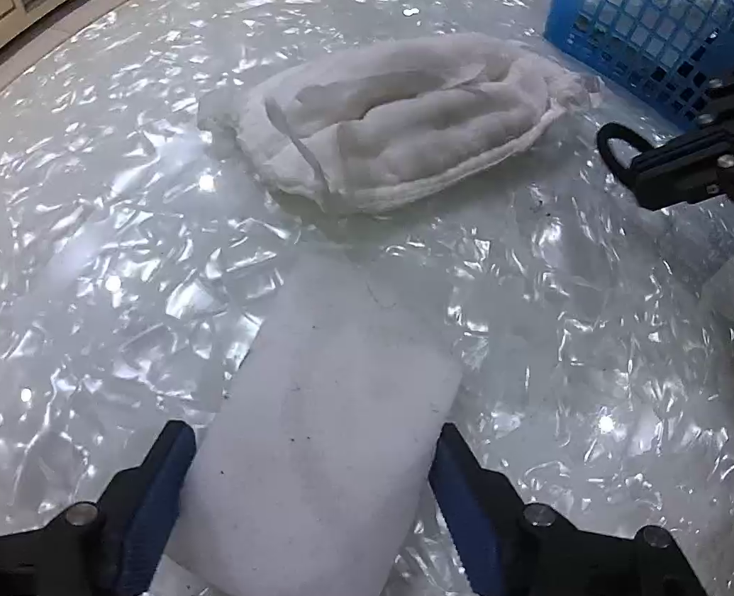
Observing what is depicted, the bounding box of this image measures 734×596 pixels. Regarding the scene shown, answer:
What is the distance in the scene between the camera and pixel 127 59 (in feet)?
0.62

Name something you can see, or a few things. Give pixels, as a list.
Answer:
- blue plastic lattice basket [650,0]

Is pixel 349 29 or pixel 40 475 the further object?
pixel 349 29

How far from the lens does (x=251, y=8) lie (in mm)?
218

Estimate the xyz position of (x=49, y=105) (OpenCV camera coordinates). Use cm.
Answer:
(-16.5, -10.7, 17.0)

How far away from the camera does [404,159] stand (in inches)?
6.05

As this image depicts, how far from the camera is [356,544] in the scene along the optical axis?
0.10 m

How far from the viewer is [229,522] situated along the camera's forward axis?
0.301 feet

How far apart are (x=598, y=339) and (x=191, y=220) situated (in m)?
0.16

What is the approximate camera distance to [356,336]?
4.66 inches

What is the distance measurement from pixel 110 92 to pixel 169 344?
14.6 cm

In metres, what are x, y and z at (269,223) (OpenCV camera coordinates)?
(-0.035, -0.027, 0.152)

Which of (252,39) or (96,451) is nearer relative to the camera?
(96,451)

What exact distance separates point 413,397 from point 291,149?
0.10 meters

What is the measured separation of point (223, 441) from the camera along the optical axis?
0.327 ft

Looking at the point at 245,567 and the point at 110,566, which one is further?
the point at 245,567

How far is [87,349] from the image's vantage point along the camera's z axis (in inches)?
4.87

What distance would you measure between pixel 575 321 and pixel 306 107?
0.13 m
